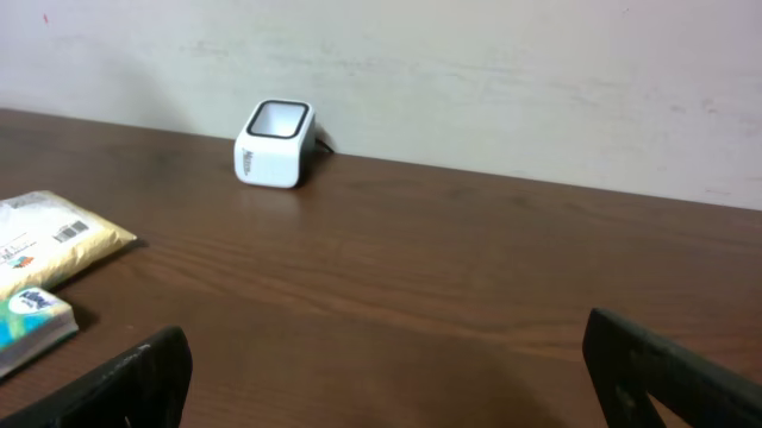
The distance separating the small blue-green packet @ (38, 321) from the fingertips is twenty-nine centimetres.
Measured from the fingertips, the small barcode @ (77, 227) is thirty-seven centimetres away.
